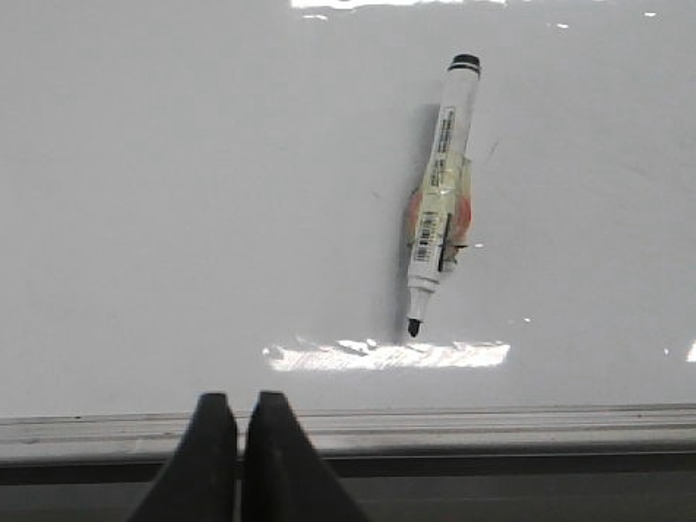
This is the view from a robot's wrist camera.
**Would the hand remain short of the marker following a 400 mm forward move along its axis? Write 1 for yes and 0 for no.**
0

**Is the gripper lined up with the marker to within 40 mm? Write 1 for yes and 0 for no.**
0

